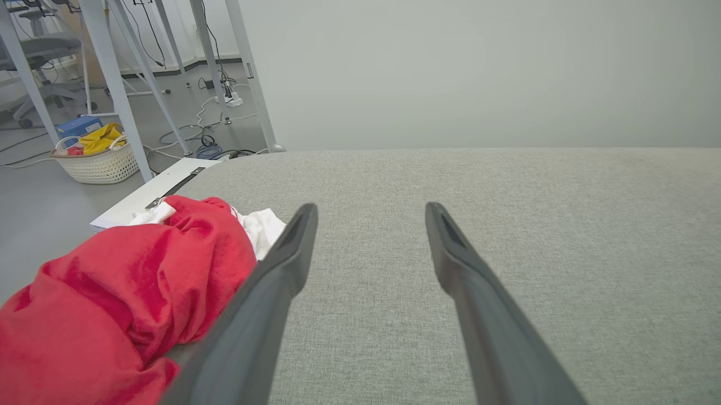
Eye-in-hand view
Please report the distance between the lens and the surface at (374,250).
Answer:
Its depth is about 281 millimeters.
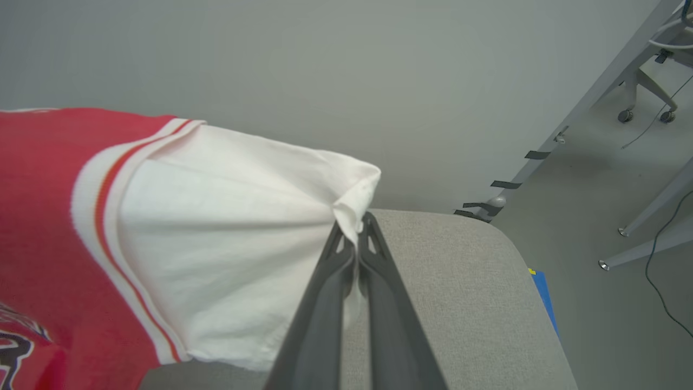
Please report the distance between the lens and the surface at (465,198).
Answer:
Its depth is about 654 millimeters.
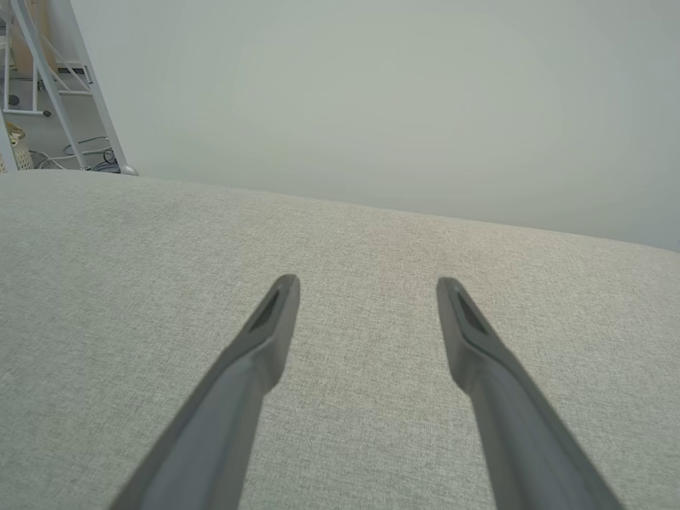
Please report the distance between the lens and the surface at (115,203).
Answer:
Its depth is about 436 millimeters.
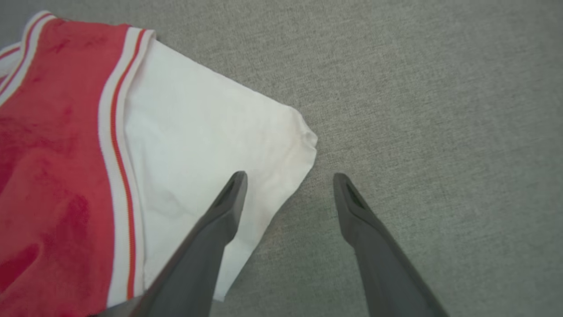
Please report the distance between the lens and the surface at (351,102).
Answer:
Its depth is about 120 millimeters.
